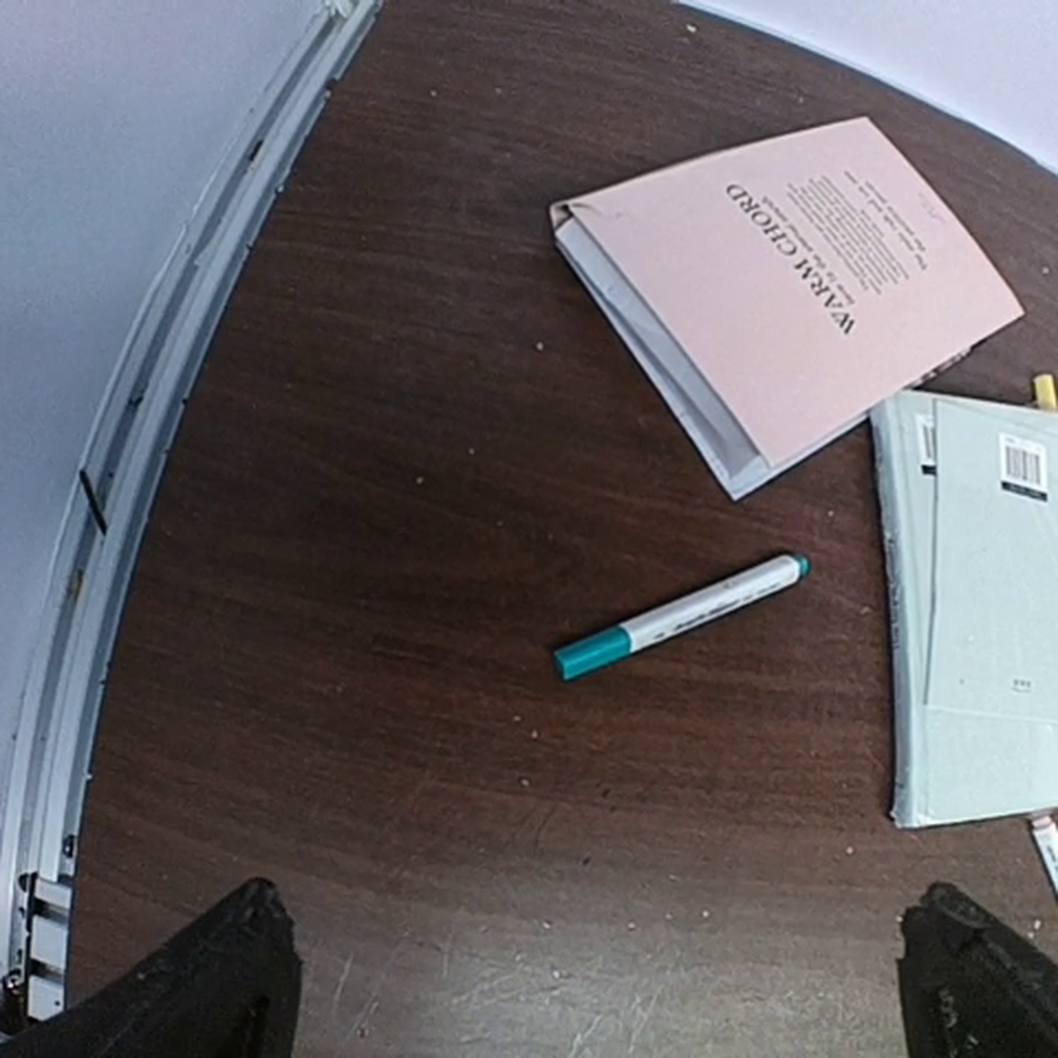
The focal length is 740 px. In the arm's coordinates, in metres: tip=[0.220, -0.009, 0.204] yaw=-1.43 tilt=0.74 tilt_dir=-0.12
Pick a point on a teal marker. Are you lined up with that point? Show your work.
Teal marker: pixel (776, 574)
Where the gripper would land, going straight down: (485, 821)
Gap right in the picture ≈ 0.124 m
Gap up in the picture ≈ 0.106 m
Picture right, in the arm's axes = (cos(yaw), sin(yaw)) = (cos(-1.43), sin(-1.43)) = (0.140, -0.990)
Picture up, in the arm's axes = (-sin(yaw), cos(yaw)) = (0.990, 0.140)
Move = gap right × picture right + gap up × picture up = 0.124 × (0.140, -0.990) + 0.106 × (0.990, 0.140) = (0.122, -0.108) m
Target = tip + move = (0.220, -0.009) + (0.122, -0.108) = (0.342, -0.117) m
Length of the move = √(0.122² + (-0.108)²) = 0.163 m
Lined up (within 0.02 m)? 0.163 ≥ 0.02, so no
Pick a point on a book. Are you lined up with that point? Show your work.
Book: pixel (785, 281)
Where the gripper would land, going straight down: (485, 821)
Gap right in the picture ≈ 0.125 m
Gap up in the picture ≈ 0.238 m
Picture right, in the arm's axes = (cos(yaw), sin(yaw)) = (cos(-1.43), sin(-1.43)) = (0.140, -0.990)
Picture up, in the arm's axes = (-sin(yaw), cos(yaw)) = (0.990, 0.140)
Move = gap right × picture right + gap up × picture up = 0.125 × (0.140, -0.990) + 0.238 × (0.990, 0.140) = (0.253, -0.090) m
Target = tip + move = (0.220, -0.009) + (0.253, -0.090) = (0.473, -0.099) m
Length of the move = √(0.253² + (-0.090)²) = 0.269 m
Lined up (within 0.02 m)? 0.269 ≥ 0.02, so no
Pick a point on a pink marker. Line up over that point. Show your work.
Pink marker: pixel (1045, 832)
Where the gripper would land, going straight down: (485, 821)
Gap right in the picture ≈ 0.293 m
Gap up in the picture ≈ -0.027 m
Picture right, in the arm's axes = (cos(yaw), sin(yaw)) = (cos(-1.43), sin(-1.43)) = (0.140, -0.990)
Picture up, in the arm's axes = (-sin(yaw), cos(yaw)) = (0.990, 0.140)
Move = gap right × picture right + gap up × picture up = 0.293 × (0.140, -0.990) + (-0.027) × (0.990, 0.140) = (0.014, -0.294) m
Target = tip + move = (0.220, -0.009) + (0.014, -0.294) = (0.234, -0.303) m
Length of the move = √(0.014² + (-0.294)²) = 0.294 m
Lined up to begin with (within 0.02 m)? 0.294 ≥ 0.02, so no
